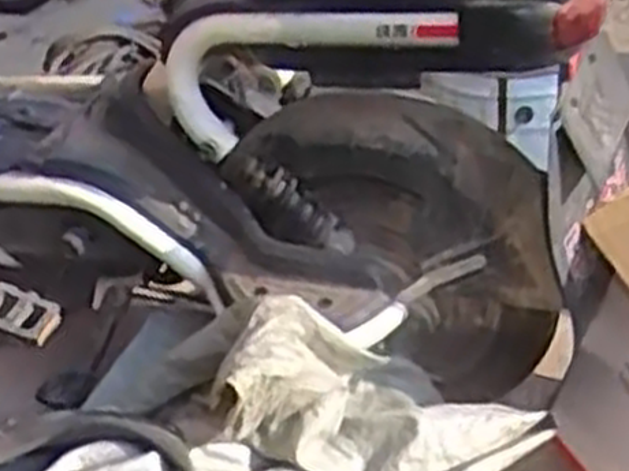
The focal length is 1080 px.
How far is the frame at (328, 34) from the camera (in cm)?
100.7
